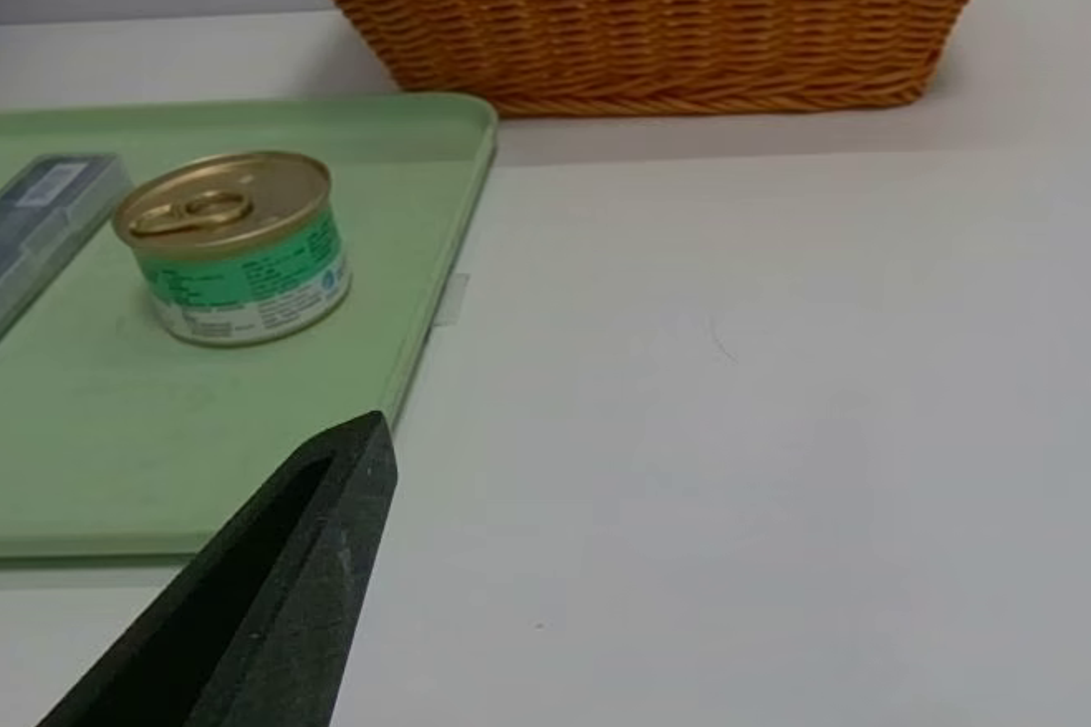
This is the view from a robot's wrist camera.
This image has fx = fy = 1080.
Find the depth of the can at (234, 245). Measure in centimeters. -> 31.2 cm
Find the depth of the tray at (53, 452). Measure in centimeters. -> 30.0 cm
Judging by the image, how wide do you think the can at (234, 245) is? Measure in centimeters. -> 5.8 cm
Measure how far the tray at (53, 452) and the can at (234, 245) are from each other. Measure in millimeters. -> 77 mm
